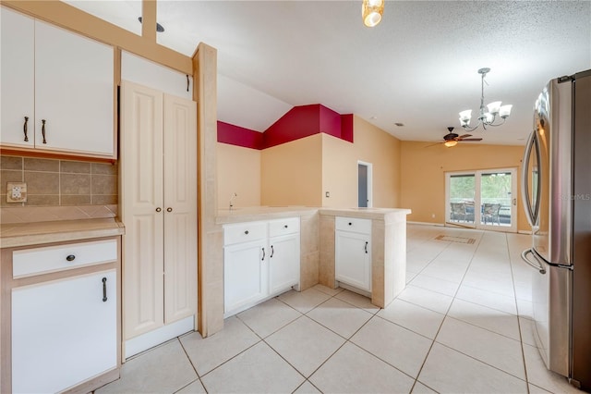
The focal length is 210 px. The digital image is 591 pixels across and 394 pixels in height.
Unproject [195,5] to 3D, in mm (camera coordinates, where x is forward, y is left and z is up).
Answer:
(1946, 936, 1790)

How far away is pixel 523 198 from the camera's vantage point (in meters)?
1.60

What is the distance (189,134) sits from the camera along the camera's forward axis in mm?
1705

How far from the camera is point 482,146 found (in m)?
6.57

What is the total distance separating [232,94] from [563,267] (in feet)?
14.0

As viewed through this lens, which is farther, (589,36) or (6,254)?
(589,36)

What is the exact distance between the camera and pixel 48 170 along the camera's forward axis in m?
1.50

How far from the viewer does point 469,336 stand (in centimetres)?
171

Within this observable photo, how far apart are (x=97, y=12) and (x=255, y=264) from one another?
10.1 feet

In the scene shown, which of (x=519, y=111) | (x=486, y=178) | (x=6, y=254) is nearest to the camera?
(x=6, y=254)

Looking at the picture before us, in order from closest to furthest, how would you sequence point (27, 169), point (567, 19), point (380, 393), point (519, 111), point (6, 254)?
1. point (6, 254)
2. point (380, 393)
3. point (27, 169)
4. point (567, 19)
5. point (519, 111)

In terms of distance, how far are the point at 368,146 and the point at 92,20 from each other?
5.15 meters

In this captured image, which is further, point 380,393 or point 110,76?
point 110,76

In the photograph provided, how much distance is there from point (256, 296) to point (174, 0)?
9.44ft

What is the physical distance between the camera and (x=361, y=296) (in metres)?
2.39

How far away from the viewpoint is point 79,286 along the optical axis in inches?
46.2

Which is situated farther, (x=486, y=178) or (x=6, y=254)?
(x=486, y=178)

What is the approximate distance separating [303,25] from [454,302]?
331 centimetres

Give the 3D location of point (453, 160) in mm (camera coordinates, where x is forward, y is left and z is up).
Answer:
(7090, -5390, 1241)

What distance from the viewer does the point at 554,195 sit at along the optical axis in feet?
4.22

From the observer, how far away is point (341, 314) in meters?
2.03

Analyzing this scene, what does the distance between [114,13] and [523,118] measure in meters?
6.64

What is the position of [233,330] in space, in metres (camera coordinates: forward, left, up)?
(1.79, 0.54, -1.15)
